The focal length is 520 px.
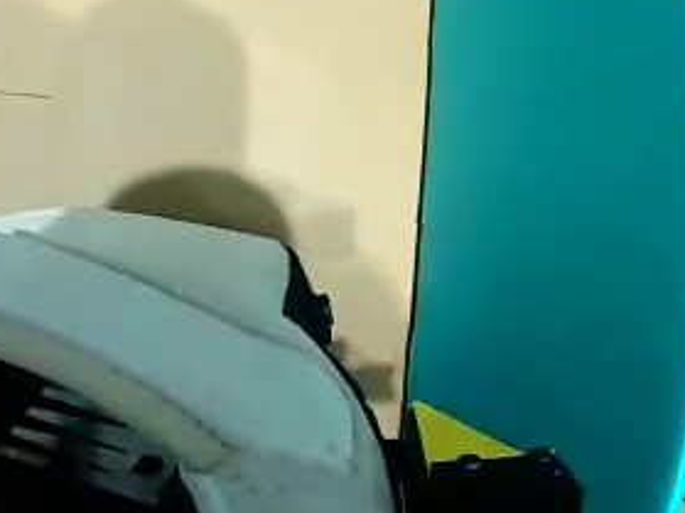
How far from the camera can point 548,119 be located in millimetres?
139

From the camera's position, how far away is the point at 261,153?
19.0 centimetres

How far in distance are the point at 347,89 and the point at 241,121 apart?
4.4 centimetres

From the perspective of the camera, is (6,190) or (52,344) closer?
(52,344)

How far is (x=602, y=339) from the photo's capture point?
0.383 ft

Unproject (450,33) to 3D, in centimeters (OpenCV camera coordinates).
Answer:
(4.3, -9.0, 19.4)

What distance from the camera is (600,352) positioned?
11.7 centimetres

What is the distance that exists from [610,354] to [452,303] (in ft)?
0.253

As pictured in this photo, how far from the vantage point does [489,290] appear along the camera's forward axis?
165 millimetres

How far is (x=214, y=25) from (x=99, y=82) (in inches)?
1.91

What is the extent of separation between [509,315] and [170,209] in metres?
0.121

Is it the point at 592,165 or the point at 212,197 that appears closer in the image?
the point at 592,165

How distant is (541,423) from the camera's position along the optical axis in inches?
5.34

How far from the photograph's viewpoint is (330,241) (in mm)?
201

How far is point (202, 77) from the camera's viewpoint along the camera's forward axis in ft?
0.590

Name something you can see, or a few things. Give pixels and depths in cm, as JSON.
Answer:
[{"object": "teal wall", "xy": [543, 50], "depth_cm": 14.1}, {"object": "white shoe", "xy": [15, 320], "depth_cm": 6.8}]

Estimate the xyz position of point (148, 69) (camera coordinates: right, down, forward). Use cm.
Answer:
(-7.2, -6.7, 17.3)
